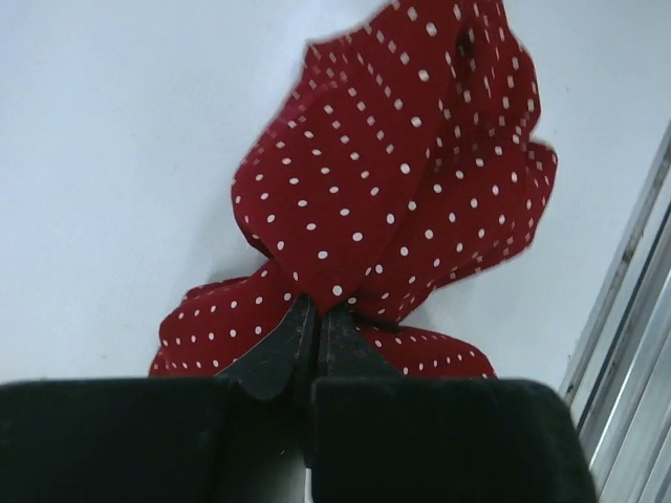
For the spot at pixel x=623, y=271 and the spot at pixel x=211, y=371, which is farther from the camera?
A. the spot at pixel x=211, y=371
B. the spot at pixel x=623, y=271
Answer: B. the spot at pixel x=623, y=271
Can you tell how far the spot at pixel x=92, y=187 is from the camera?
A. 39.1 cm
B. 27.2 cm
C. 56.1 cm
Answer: B. 27.2 cm
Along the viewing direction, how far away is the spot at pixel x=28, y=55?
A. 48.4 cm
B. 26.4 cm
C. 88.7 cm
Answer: B. 26.4 cm
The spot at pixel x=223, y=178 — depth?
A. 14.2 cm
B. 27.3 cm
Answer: B. 27.3 cm
